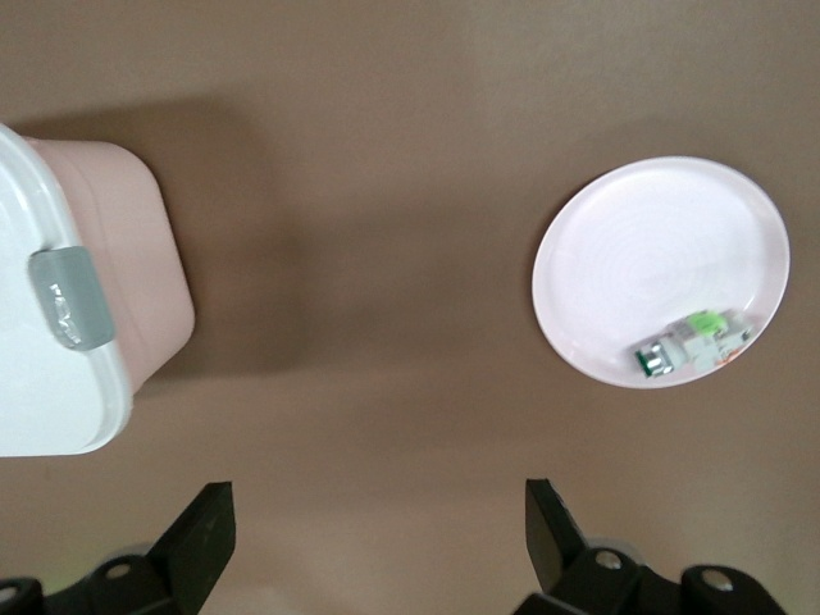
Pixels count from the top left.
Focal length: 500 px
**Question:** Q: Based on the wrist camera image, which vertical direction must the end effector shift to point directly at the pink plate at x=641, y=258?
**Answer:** up

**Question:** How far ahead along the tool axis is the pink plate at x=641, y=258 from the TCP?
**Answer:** 0.233 m

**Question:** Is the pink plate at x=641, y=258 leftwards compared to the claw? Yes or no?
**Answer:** no

